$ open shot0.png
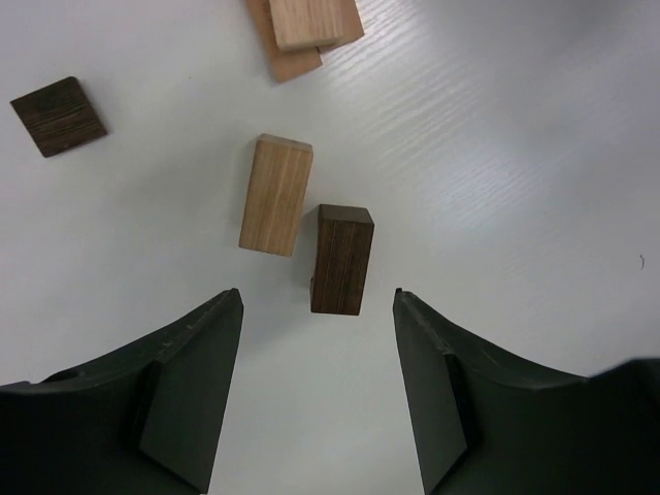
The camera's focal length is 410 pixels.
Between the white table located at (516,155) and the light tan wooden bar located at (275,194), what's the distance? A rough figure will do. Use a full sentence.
From the white table located at (516,155) to the light tan wooden bar located at (275,194) it is 15 cm.
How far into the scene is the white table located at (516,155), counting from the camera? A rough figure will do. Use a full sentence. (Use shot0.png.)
The distance between the lens and the white table located at (516,155) is 24 cm.
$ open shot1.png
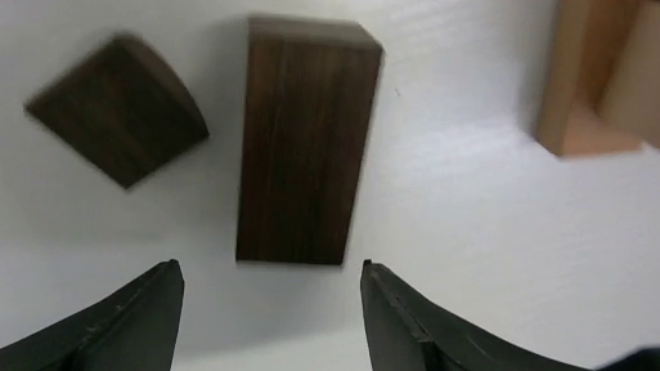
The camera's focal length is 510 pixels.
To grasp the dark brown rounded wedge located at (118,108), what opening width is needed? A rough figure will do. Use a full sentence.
The estimated width of the dark brown rounded wedge located at (118,108) is 3 cm.
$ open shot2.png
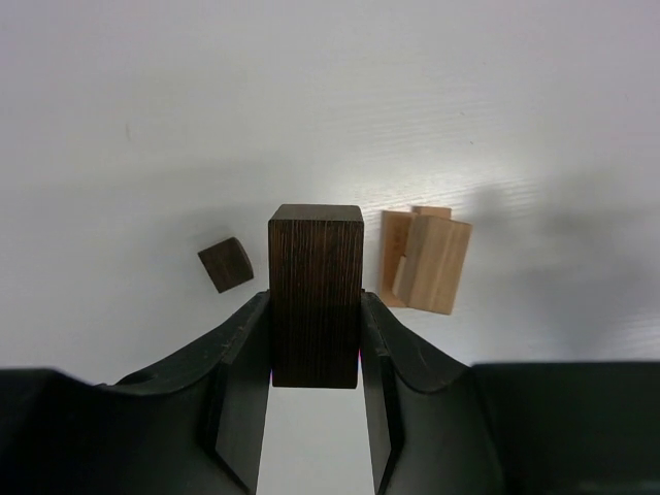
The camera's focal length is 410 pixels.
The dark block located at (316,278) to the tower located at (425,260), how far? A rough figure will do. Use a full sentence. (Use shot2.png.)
The straight-line distance between the dark block located at (316,278) and the tower located at (425,260) is 14 cm.
